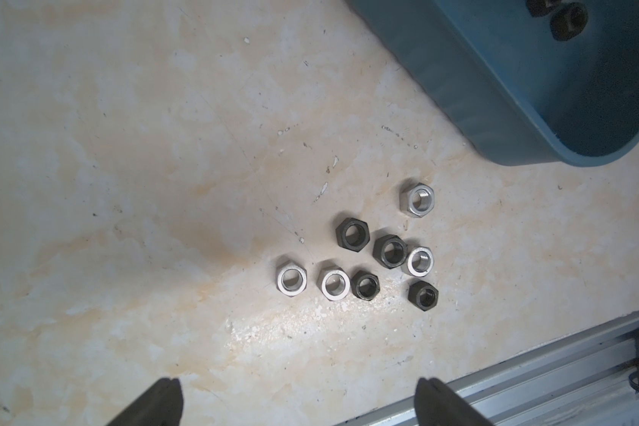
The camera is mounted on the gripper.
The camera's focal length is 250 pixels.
**If the silver nut located at (417,198) were shoved to the right across the picture, would it head toward the edge or the middle?**
The edge

**Would you be wrong to say the silver nut located at (417,198) is in neither the centre nor the right of the picture?**
Yes

